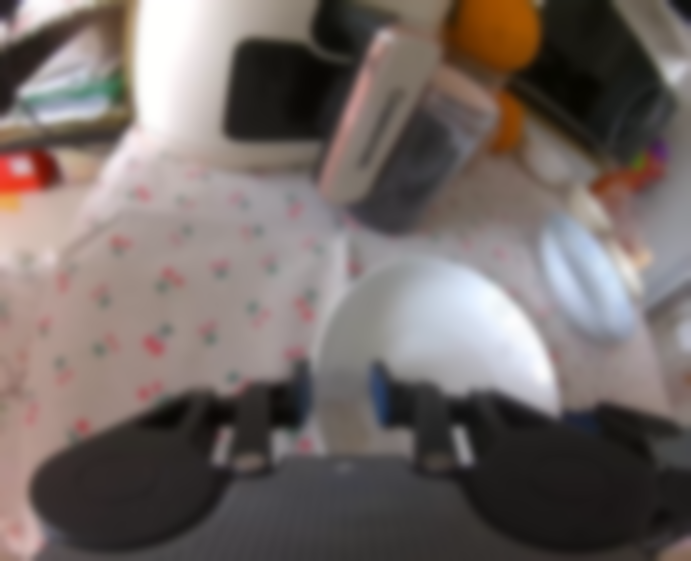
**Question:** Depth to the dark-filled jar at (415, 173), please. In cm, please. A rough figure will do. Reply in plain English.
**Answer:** The dark-filled jar at (415, 173) sits about 19 cm away.

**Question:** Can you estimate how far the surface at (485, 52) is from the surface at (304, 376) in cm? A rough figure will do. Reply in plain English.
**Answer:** Just about 29 cm.

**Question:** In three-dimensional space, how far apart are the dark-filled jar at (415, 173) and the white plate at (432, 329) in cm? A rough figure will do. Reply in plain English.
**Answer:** About 10 cm.

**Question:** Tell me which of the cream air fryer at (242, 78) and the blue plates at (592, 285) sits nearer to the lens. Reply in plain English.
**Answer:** It's the cream air fryer.

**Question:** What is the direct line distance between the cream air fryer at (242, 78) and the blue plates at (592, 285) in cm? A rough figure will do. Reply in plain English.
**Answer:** Best guess: 44 cm.

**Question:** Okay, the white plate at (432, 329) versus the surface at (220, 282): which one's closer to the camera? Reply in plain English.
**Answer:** It's the surface at (220, 282).

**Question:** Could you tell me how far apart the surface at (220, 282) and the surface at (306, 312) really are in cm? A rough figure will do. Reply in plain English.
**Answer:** Close to 5 cm.

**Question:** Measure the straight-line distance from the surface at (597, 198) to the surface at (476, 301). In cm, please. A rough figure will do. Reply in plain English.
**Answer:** Somewhere around 85 cm.

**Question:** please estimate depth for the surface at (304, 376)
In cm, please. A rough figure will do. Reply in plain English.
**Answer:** Approximately 12 cm.

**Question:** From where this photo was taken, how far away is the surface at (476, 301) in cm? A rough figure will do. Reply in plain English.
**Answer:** It's about 21 cm away.

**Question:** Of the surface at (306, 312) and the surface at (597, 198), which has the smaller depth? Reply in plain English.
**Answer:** Looks like the surface at (306, 312).

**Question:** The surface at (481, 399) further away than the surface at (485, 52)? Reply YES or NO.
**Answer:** NO

